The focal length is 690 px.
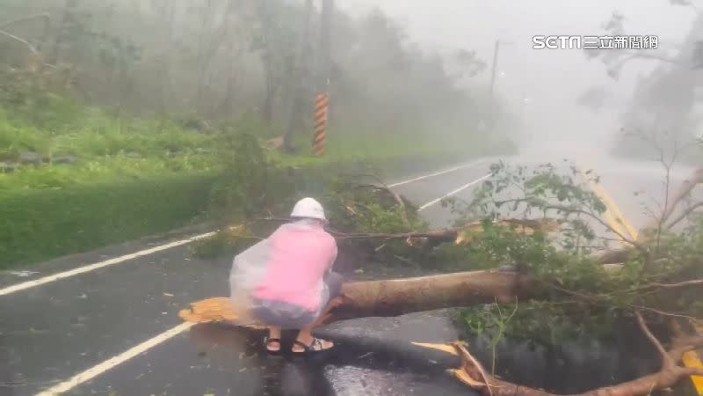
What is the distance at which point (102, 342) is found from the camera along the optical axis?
5055 mm

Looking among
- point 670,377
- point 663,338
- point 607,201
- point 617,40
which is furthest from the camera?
point 617,40

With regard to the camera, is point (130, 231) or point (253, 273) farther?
point (130, 231)

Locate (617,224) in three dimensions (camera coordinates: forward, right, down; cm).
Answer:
(1206, 464, 47)

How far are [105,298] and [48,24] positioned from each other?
12.6 meters

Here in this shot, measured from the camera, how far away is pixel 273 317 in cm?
479

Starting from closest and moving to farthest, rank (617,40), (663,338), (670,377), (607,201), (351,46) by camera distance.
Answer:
1. (670,377)
2. (663,338)
3. (607,201)
4. (617,40)
5. (351,46)

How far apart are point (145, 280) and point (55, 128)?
22.4 ft

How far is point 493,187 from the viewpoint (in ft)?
23.1

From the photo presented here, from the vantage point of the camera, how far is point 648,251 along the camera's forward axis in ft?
18.0

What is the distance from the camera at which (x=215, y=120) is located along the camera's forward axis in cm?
1984

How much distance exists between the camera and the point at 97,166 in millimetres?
9758

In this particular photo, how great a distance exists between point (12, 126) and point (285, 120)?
14.7 m

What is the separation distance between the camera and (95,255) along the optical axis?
7.68m

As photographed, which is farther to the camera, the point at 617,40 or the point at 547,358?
the point at 617,40

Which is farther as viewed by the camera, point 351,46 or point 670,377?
point 351,46

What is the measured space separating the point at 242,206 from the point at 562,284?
4822 millimetres

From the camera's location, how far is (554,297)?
209 inches

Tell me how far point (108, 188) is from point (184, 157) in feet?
12.6

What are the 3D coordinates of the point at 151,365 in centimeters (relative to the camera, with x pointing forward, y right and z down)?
(471, -137, 114)

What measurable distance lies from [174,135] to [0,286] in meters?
7.85

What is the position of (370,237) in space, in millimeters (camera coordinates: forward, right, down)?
(7312, 200, 414)

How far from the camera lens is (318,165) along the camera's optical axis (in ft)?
53.6
